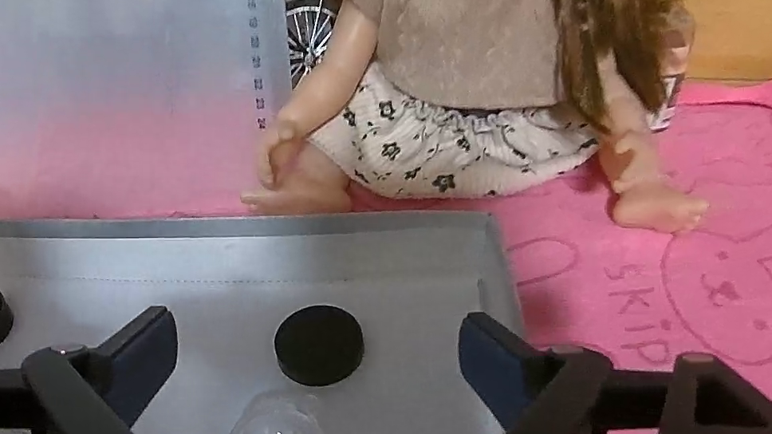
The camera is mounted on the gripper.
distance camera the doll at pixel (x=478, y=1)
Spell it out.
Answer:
Ten inches
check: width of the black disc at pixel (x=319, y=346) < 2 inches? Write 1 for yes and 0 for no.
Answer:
1
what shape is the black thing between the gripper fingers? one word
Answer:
round
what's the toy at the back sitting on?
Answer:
a pink cloth with drawings on it
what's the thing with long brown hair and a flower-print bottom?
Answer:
a doll
